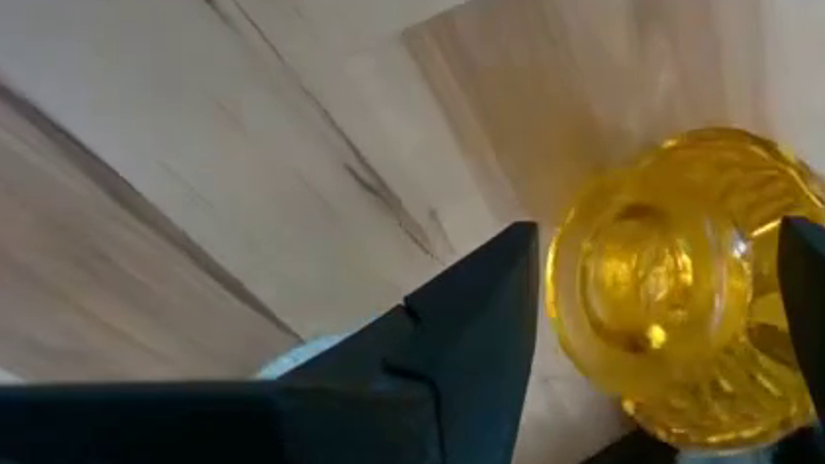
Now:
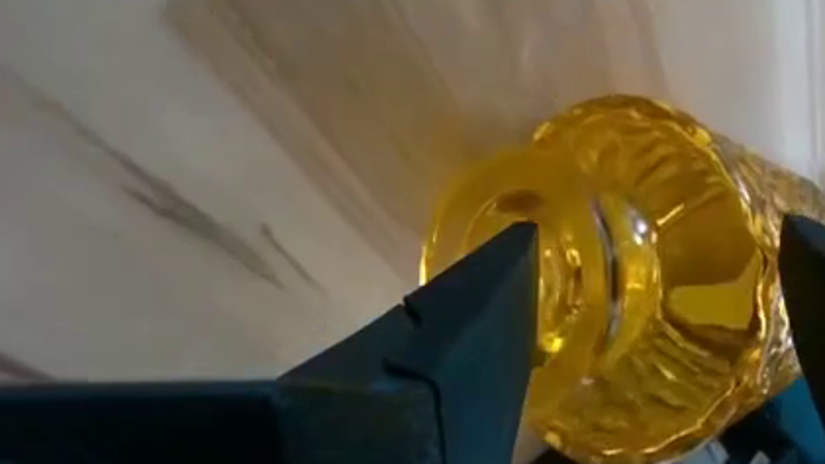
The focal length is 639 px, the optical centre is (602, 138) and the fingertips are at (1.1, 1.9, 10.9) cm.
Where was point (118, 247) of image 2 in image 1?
[331, 212]
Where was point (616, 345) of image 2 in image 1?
[714, 340]
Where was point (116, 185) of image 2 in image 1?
[340, 162]
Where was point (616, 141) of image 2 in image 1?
[720, 167]
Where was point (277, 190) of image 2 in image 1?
[448, 182]
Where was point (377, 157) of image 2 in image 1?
[527, 163]
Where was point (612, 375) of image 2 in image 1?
[710, 366]
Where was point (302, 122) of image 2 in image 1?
[479, 129]
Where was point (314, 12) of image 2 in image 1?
[506, 45]
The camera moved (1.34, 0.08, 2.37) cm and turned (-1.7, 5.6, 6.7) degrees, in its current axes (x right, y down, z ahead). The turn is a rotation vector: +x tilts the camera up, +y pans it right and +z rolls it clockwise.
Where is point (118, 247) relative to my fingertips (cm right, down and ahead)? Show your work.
Same point in image 1: (331, 212)
Lens distortion: small
Corrected for the turn = (331, 212) rotated by (1.7, -5.6, -6.7) degrees = (265, 232)
Shift in x = 265 - 118 = 147 px
Pixels from centre = 265 - 602 = -337 px
Depth = (focal length * move right - pixels from centre * move ahead) / shift = (639 * 1.34 - (-337) * 2.37) / 147 = (856.26 - (-798.69)) / 147 = 1654.95 / 147 = 11.3 cm
Right of the camera ~ -8.7 cm
Down from the camera ~ 2.0 cm
From the fingertips = (right, down, depth) - fingertips = (-8.7, 2.0, 11.3) - (1.1, 1.9, 10.9) = (-9.8, 0.1, 0.4) cm
Would the fingertips close on that exact spot? no
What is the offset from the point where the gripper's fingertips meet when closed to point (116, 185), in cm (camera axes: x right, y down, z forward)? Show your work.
Same point in image 1: (340, 162)
Lens distortion: small
Corrected for the turn = (340, 162) rotated by (1.7, -5.6, -6.7) degrees = (268, 179)
Shift in x = 268 - 116 = 152 px
Pixels from centre = 268 - 602 = -334 px
Depth = (focal length * move right - pixels from centre * move ahead) / shift = (639 * 1.34 - (-334) * 2.37) / 152 = (856.26 - (-791.58)) / 152 = 1647.84 / 152 = 10.8 cm
Right of the camera = (x - centre x) * depth / focal length = (116 - 602) * 10.8 / 639 = -8.2 cm
Down from the camera = (y - centre y) * depth / focal length = (185 - 138) * 10.8 / 639 = 0.8 cm
From the fingertips = (right, down, depth) - fingertips = (-8.2, 0.8, 10.8) - (1.1, 1.9, 10.9) = (-9.3, -1.1, -0.1) cm
Would the fingertips close on that exact spot? no
